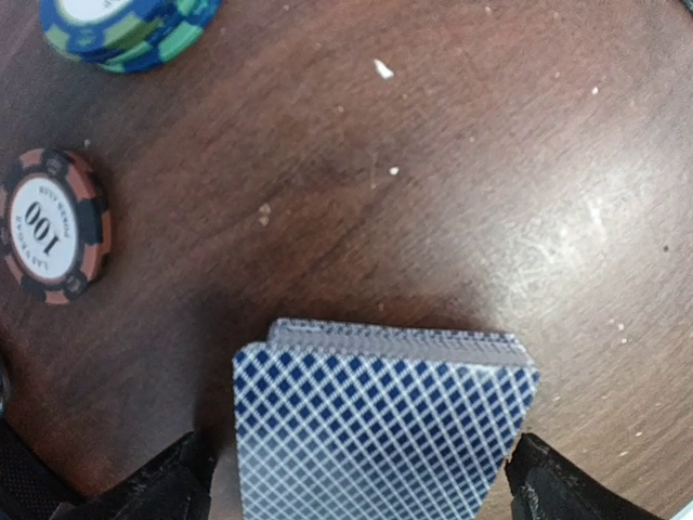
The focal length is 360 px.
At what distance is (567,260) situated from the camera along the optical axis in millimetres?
81

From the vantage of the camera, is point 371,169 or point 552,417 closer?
point 371,169

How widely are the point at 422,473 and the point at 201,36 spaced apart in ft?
0.36

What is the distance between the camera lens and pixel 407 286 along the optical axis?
8.1cm

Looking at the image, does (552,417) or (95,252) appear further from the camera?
(552,417)

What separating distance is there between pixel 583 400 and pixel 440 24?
111 mm

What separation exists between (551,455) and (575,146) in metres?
0.08

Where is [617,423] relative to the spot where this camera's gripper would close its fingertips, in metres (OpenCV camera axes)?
(0.092, 0.001, 0.006)

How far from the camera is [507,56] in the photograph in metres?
0.07

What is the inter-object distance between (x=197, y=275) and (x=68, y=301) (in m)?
0.04

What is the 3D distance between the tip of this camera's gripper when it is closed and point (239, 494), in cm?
4.6

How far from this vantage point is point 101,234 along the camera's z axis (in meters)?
0.07

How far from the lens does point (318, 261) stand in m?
0.08

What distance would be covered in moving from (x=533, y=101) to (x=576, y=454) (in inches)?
4.52

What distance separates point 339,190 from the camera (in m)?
0.07

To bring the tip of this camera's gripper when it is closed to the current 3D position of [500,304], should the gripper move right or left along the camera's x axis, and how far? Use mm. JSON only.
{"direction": "right", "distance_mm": 34}

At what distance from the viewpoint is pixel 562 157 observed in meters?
0.07

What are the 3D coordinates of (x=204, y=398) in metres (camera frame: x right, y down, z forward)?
(-0.041, 0.034, 0.089)

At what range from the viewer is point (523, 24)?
6.4cm

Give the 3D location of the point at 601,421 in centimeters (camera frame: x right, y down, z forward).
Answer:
(8.4, 5.2, 9.8)

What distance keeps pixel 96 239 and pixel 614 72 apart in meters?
0.13

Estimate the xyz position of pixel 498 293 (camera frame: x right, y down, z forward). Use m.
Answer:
(0.034, 0.005, 0.082)

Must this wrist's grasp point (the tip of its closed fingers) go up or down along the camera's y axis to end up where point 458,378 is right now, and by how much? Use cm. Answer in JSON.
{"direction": "up", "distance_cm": 3.1}

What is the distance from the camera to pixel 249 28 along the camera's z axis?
6.3 centimetres
